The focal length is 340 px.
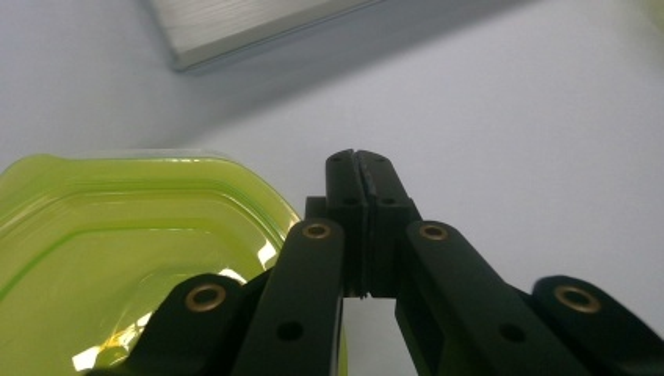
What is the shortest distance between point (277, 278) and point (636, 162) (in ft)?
0.72

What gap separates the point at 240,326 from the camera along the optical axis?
6.0 cm

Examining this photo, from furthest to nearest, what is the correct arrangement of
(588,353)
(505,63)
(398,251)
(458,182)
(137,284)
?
(505,63) > (458,182) > (137,284) > (398,251) > (588,353)

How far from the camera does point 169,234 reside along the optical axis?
5.56 inches

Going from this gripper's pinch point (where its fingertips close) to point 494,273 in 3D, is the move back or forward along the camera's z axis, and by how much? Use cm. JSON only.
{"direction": "back", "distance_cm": 4.6}

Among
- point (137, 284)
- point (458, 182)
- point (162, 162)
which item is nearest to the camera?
point (137, 284)

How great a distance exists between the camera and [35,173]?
5.41 inches

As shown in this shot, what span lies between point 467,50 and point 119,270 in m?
0.22

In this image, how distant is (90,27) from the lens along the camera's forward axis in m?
0.19

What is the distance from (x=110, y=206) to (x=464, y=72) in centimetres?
19.7

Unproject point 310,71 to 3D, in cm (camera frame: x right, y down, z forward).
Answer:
(-1.2, -6.6, 19.1)

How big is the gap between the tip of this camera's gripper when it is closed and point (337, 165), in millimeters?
14

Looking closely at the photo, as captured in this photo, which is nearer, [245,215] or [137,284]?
[137,284]

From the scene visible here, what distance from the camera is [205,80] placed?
182 millimetres

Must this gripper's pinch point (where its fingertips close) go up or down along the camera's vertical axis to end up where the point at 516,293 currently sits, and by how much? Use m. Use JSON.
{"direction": "down", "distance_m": 0.017}

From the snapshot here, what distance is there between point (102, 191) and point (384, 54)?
0.16 m

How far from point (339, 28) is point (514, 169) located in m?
0.13

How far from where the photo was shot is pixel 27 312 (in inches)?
4.41

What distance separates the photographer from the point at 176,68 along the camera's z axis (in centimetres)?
17.9

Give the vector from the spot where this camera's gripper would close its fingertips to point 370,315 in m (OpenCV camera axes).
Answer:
(0.006, 0.051, 0.029)

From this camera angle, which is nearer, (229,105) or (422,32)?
(229,105)

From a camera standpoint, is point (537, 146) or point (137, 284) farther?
point (537, 146)

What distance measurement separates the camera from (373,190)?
0.09m

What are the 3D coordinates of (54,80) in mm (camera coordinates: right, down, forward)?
(-143, -55, 174)

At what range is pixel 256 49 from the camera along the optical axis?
0.19 metres

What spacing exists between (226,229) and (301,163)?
0.05 metres

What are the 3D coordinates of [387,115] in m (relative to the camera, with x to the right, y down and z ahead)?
(0.030, -0.040, 0.184)
